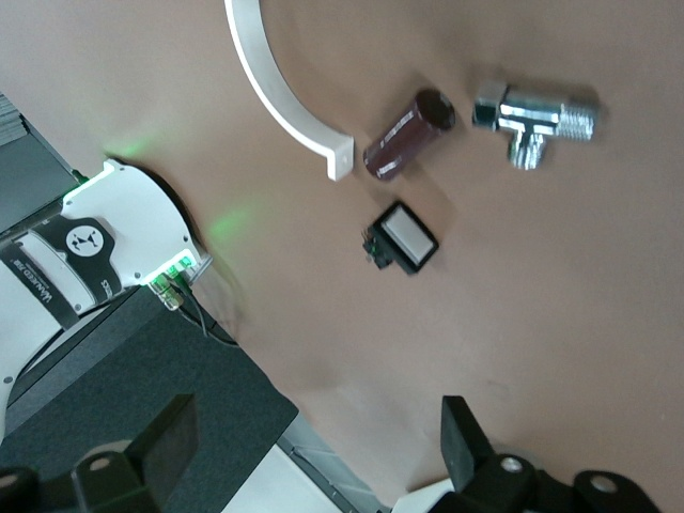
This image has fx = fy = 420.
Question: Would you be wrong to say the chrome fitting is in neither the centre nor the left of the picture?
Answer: No.

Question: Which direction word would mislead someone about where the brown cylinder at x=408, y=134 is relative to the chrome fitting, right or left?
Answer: Right.

